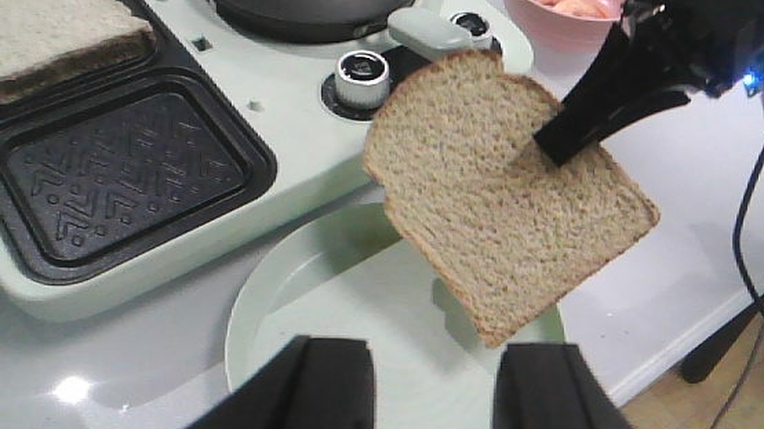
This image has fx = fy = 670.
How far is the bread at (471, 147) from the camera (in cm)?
33.8
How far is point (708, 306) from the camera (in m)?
0.43
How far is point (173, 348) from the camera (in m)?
0.37
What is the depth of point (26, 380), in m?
0.35
